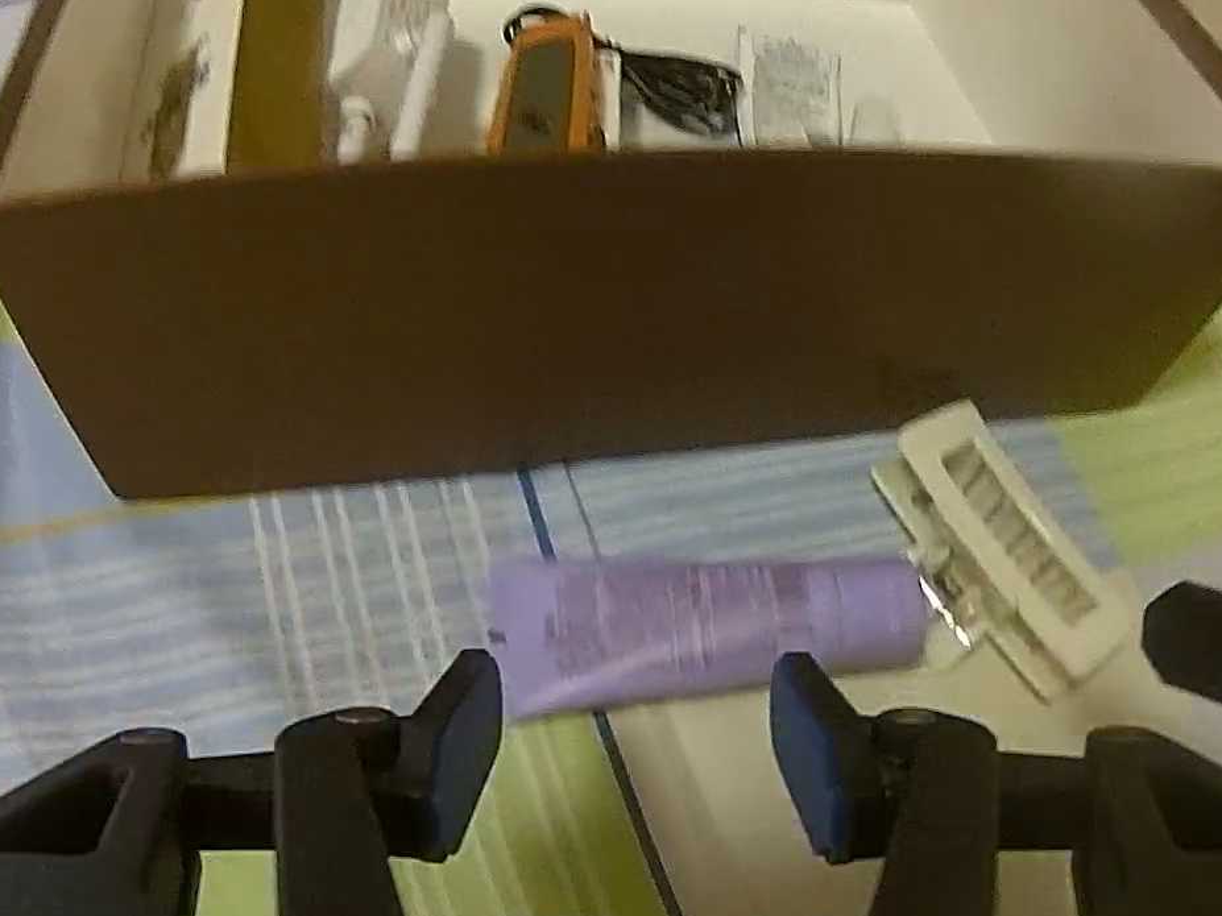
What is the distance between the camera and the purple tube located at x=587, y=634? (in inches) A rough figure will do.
10 in
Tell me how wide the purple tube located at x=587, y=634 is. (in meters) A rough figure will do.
0.03 m
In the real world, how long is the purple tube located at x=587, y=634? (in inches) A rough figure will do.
4 in
